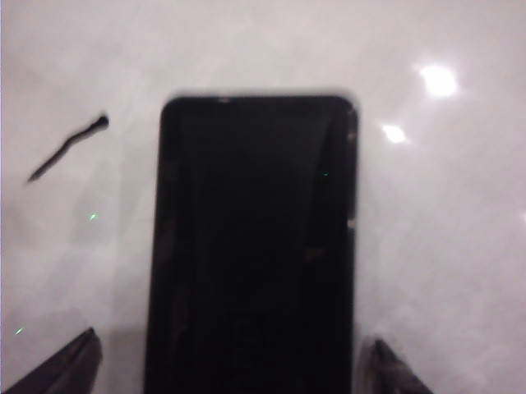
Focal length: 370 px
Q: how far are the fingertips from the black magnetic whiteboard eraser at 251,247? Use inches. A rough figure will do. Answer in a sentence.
The fingertips are 1 inch from the black magnetic whiteboard eraser at 251,247.

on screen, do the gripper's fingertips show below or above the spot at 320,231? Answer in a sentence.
In the camera image, the gripper's fingertips are below the spot at 320,231.

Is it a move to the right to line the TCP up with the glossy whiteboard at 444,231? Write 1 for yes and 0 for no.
1

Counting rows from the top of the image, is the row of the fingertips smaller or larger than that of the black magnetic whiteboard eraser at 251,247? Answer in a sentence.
The row number is larger for the fingertips.

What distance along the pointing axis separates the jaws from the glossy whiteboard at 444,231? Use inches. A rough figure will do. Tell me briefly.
1 inch forward.

